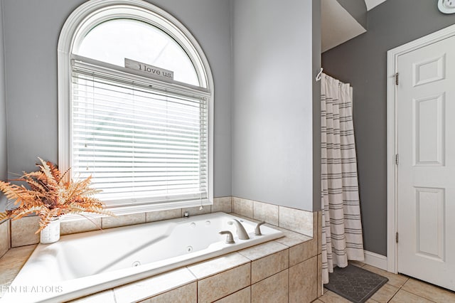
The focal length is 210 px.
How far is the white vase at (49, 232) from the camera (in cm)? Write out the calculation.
Edges: (53, 219), (53, 243)
Actual size ≈ 14.7 cm
Size in pixels = 243 - 219 = 24 px
Depth = focal length * actual size / size in pixels = 210 * 14.7 / 24 = 128.6 cm
